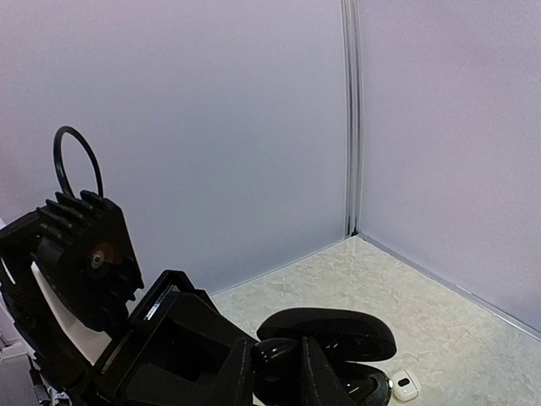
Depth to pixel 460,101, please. roughly 46.8 cm
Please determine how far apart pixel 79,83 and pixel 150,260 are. roughly 38.7 cm
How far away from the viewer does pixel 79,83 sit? roughly 40.4 cm
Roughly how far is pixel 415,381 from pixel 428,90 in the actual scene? roughly 56.0 cm
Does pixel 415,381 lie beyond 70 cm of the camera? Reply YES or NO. NO
